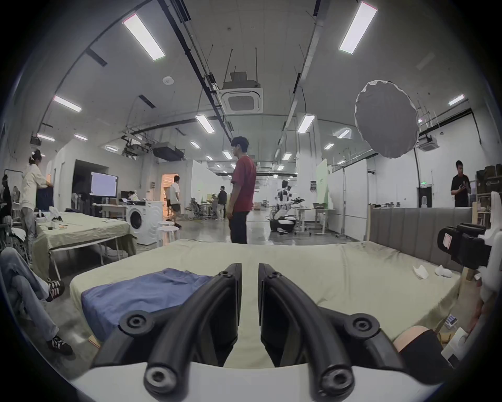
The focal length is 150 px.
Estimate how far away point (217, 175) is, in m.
8.536
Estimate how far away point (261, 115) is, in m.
6.583
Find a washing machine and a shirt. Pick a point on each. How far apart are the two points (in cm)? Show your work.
Washing machine: at (143, 215), depth ~ 223.5 cm
Shirt: at (244, 173), depth ~ 165.4 cm
Offset in the image plane ~ 195.3 cm
Depth offset = 223.5 - 165.4 = 58.1 cm
Total distance = sqrt(offset in the image plane**2 + depth offset**2) = sqrt(195.3**2 + 58.1**2) = 203.8 cm
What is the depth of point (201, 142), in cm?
858.3
